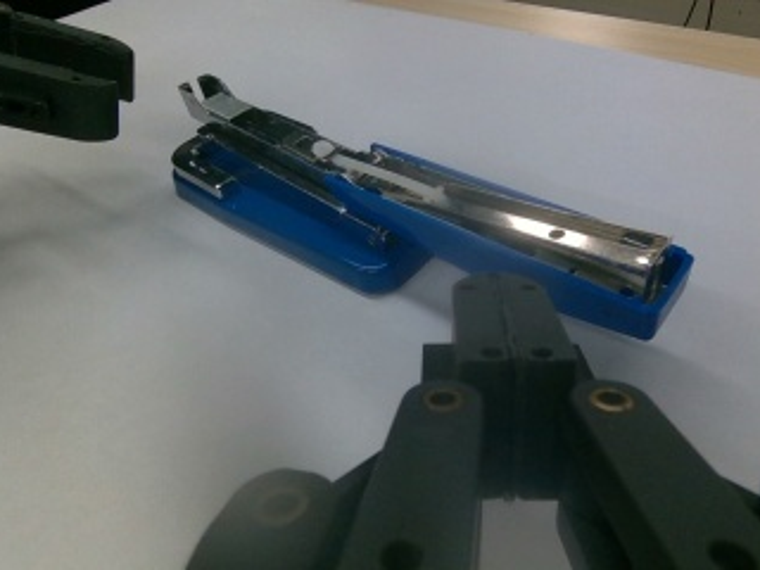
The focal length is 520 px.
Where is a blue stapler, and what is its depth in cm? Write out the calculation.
Position in the image: (369, 210)
Opposite edges: (397, 286), (439, 167)
Span in pixels = √((439 − 397)² + (286 − 167)²) = 126 px
Real span ≈ 4.2 cm
Depth = focal length × real span / span in pixels = 520 × 4.2 / 126 = 17.3 cm
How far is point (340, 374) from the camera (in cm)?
15.6
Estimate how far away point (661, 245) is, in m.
0.121
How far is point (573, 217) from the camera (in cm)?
13.6
